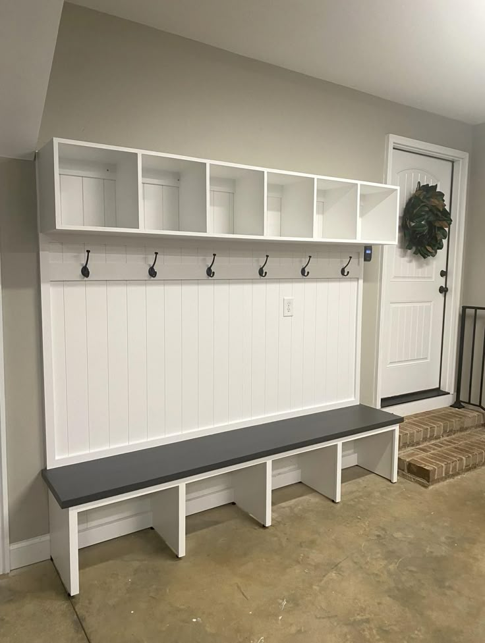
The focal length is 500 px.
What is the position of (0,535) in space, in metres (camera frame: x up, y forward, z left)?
(-0.95, 2.22, 1.07)

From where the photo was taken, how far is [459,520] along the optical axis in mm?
2777

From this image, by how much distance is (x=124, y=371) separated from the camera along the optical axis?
246 cm

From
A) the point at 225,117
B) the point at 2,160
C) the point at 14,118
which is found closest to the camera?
the point at 14,118

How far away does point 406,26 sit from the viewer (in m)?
2.35

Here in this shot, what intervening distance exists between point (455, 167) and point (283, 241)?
6.97 feet

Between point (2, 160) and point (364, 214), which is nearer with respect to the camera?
point (2, 160)

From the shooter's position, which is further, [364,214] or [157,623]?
[364,214]

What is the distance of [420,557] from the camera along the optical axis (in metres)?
2.42

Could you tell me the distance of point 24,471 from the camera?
7.43 feet

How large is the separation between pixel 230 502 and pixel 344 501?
0.68 meters

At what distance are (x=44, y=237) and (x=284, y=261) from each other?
1341 millimetres

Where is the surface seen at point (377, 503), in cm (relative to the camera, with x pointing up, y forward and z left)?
(-108, 294, -80)

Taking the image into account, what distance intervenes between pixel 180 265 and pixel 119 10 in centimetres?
117

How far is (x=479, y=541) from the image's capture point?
2.58m

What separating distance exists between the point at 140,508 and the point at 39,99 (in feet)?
6.46

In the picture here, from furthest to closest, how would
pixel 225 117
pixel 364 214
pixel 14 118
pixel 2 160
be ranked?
pixel 364 214
pixel 225 117
pixel 2 160
pixel 14 118

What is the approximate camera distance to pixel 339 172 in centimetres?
315

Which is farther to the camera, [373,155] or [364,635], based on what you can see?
[373,155]

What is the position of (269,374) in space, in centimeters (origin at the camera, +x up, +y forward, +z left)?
(-32, 296, -16)

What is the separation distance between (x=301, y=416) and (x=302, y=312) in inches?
25.4

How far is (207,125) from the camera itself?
2.59 m

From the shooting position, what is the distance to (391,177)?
352cm
